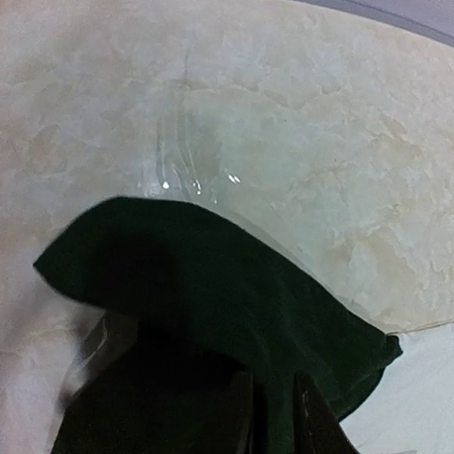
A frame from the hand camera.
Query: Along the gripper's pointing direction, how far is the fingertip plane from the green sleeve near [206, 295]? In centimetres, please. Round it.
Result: 7 cm
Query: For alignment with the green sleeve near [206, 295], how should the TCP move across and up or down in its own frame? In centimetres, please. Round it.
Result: Left 3 cm and down 2 cm
